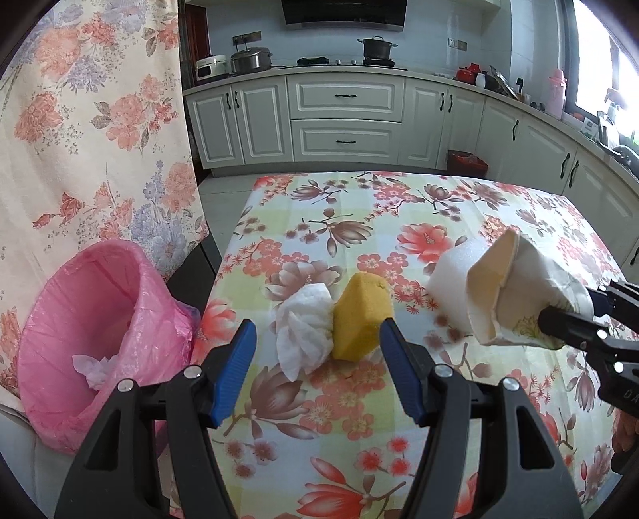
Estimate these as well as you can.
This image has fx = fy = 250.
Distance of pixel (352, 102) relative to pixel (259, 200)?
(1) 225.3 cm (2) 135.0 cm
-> (2) 135.0 cm
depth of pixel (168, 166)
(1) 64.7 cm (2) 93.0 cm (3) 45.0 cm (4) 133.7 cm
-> (3) 45.0 cm
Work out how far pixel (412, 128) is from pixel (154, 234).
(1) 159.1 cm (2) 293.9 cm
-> (1) 159.1 cm
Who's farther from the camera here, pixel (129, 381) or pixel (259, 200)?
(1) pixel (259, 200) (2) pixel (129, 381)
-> (1) pixel (259, 200)
